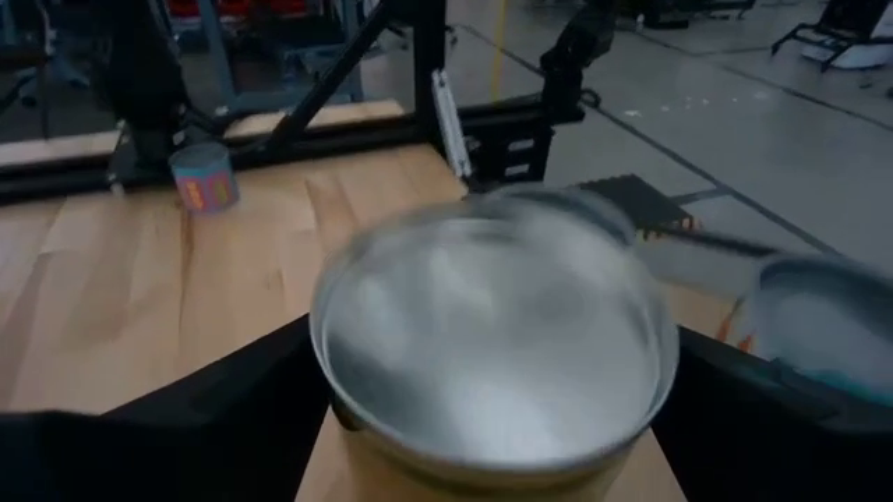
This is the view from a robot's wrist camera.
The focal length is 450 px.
Query: gap between jaw tips and the can located at (494, 335)? Roughly is fine.
Result: 18 millimeters
